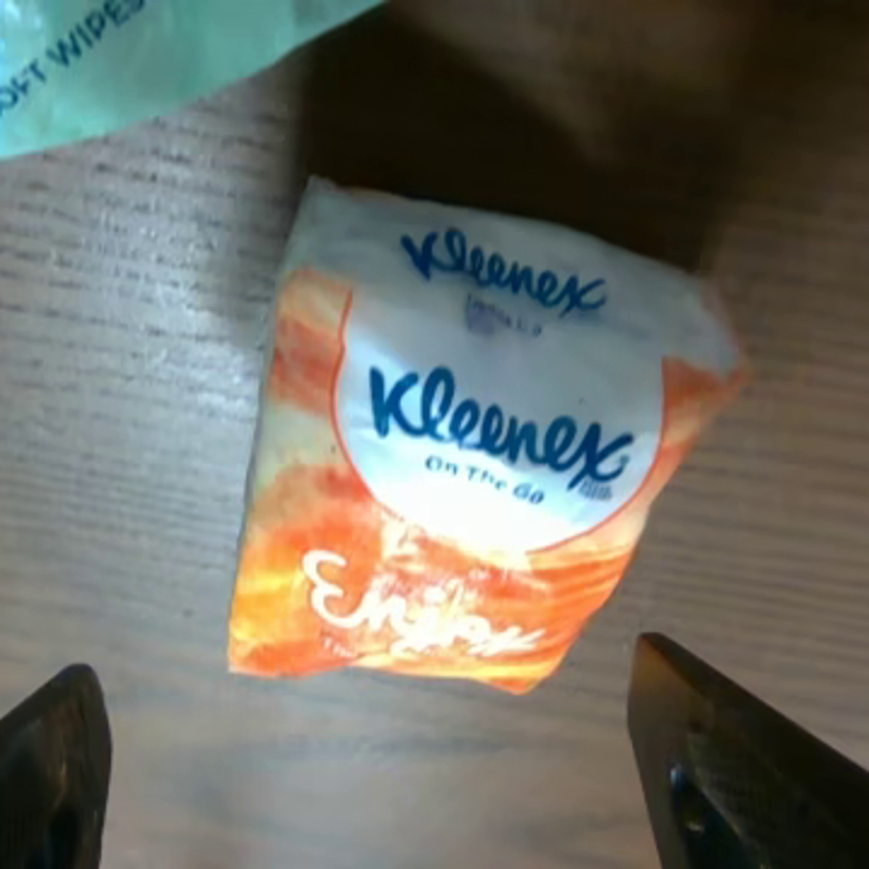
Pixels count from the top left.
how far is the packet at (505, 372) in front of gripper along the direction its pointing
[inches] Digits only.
0.2

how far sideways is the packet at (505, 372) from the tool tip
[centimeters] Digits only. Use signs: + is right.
1.7

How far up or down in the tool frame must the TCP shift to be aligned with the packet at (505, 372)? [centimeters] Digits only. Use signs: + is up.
4.2

